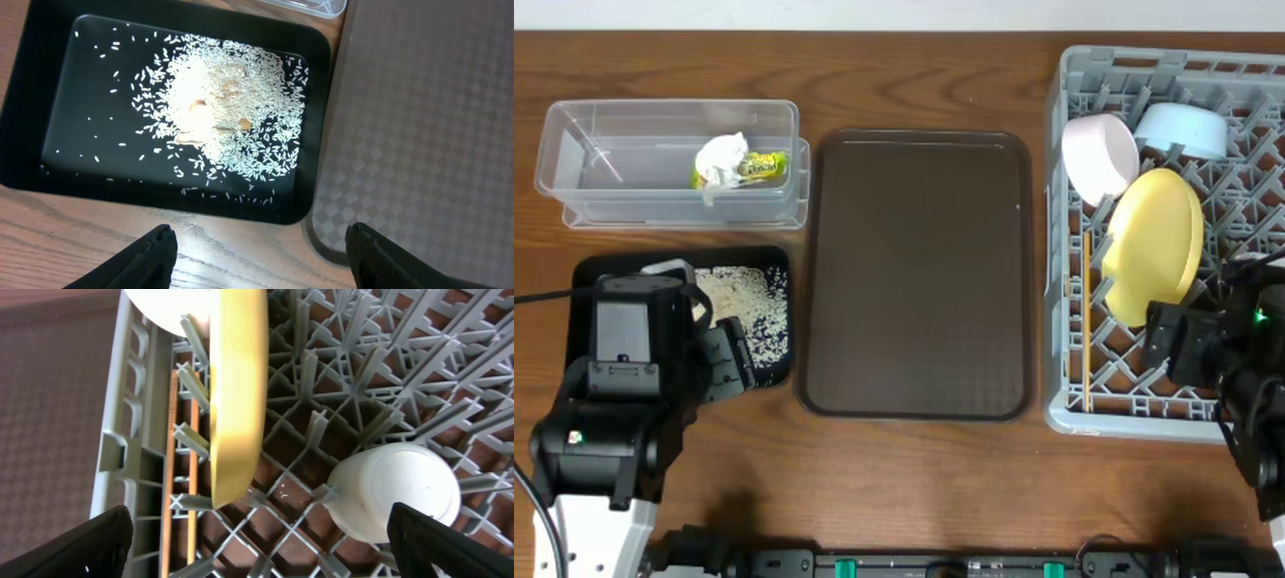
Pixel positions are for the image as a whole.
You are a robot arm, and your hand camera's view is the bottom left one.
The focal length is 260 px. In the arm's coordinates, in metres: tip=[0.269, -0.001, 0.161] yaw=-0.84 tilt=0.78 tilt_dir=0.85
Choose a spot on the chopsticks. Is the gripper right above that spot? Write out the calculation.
Chopsticks: pixel (193, 472)
Where the gripper would land: (275, 526)
Error right in the picture ≈ -0.081 m
Error up in the picture ≈ 0.050 m
Picture right, in the arm's axes = (cos(yaw), sin(yaw)) = (cos(-0.84), sin(-0.84)) = (0.667, -0.745)
Picture up, in the arm's axes = (-sin(yaw), cos(yaw)) = (0.745, 0.667)
Move = error right × picture right + error up × picture up = -0.081 × (0.667, -0.745) + 0.050 × (0.745, 0.667) = (-0.017, 0.094) m
Goal = tip + move = (0.269, -0.001) + (-0.017, 0.094) = (0.252, 0.093) m
Distance to move = √((-0.017)² + 0.094²) = 0.096 m
Lined up (within 0.02 m)? 0.096 ≥ 0.02, so no
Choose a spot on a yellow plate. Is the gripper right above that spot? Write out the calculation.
Yellow plate: pixel (237, 393)
Where the gripper would land: (275, 526)
Error right in the picture ≈ -0.007 m
Error up in the picture ≈ 0.053 m
Picture right, in the arm's axes = (cos(yaw), sin(yaw)) = (cos(-0.84), sin(-0.84)) = (0.667, -0.745)
Picture up, in the arm's axes = (-sin(yaw), cos(yaw)) = (0.745, 0.667)
Move = error right × picture right + error up × picture up = -0.007 × (0.667, -0.745) + 0.053 × (0.745, 0.667) = (0.035, 0.041) m
Goal = tip + move = (0.269, -0.001) + (0.035, 0.041) = (0.304, 0.040) m
Distance to move = √(0.035² + 0.041²) = 0.054 m
Lined up (within 0.02 m)? 0.054 ≥ 0.02, so no
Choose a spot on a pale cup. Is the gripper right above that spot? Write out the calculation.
Pale cup: pixel (394, 489)
Where the gripper would land: (275, 526)
Error right in the picture ≈ 0.075 m
Error up in the picture ≈ 0.022 m
Picture right, in the arm's axes = (cos(yaw), sin(yaw)) = (cos(-0.84), sin(-0.84)) = (0.667, -0.745)
Picture up, in the arm's axes = (-sin(yaw), cos(yaw)) = (0.745, 0.667)
Move = error right × picture right + error up × picture up = 0.075 × (0.667, -0.745) + 0.022 × (0.745, 0.667) = (0.066, -0.041) m
Goal = tip + move = (0.269, -0.001) + (0.066, -0.041) = (0.335, -0.042) m
Distance to move = √(0.066² + (-0.041)²) = 0.078 m
Lined up (within 0.02 m)? 0.078 ≥ 0.02, so no
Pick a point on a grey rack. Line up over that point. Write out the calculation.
Grey rack: pixel (120, 409)
Where the gripper would land: (275, 526)
Error right in the picture ≈ -0.118 m
Error up in the picture ≈ 0.087 m
Picture right, in the arm's axes = (cos(yaw), sin(yaw)) = (cos(-0.84), sin(-0.84)) = (0.667, -0.745)
Picture up, in the arm's axes = (-sin(yaw), cos(yaw)) = (0.745, 0.667)
Move = error right × picture right + error up × picture up = -0.118 × (0.667, -0.745) + 0.087 × (0.745, 0.667) = (-0.014, 0.146) m
Goal = tip + move = (0.269, -0.001) + (-0.014, 0.146) = (0.255, 0.145) m
Distance to move = √((-0.014)² + 0.146²) = 0.147 m
Lined up before the move (within 0.02 m)? 0.147 ≥ 0.02, so no
